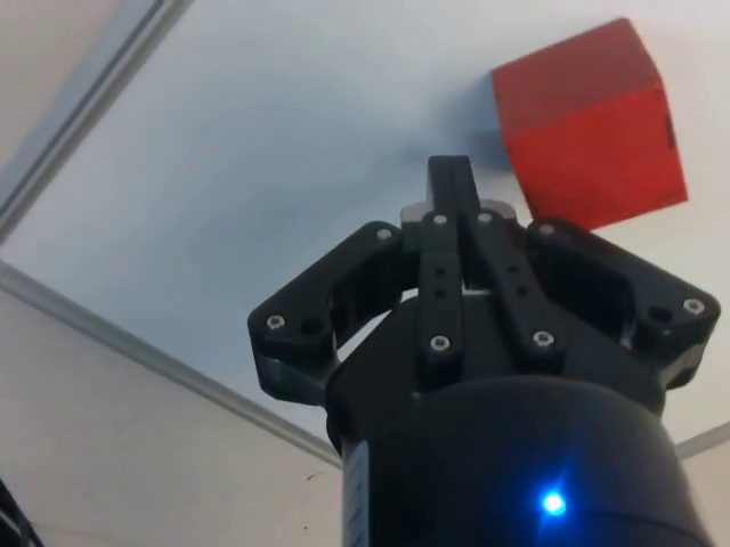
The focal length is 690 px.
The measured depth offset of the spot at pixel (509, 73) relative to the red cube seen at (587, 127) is 43 mm.
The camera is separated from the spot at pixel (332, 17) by 242 mm.
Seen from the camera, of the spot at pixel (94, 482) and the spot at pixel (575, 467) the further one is the spot at pixel (94, 482).
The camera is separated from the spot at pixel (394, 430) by 117 mm.
